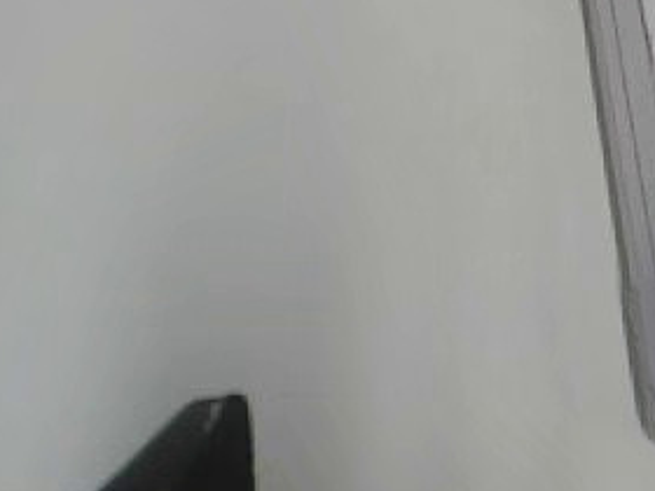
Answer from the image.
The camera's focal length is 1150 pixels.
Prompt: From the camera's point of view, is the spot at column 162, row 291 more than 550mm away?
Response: No.

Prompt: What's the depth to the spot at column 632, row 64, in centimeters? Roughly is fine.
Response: 40cm.

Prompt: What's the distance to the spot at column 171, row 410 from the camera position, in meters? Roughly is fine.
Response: 0.36m.

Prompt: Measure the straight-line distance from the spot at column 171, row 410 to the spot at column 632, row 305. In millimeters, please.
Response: 146mm.

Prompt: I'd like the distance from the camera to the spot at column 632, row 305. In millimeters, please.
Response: 355mm.

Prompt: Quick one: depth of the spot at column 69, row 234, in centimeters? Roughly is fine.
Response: 39cm.

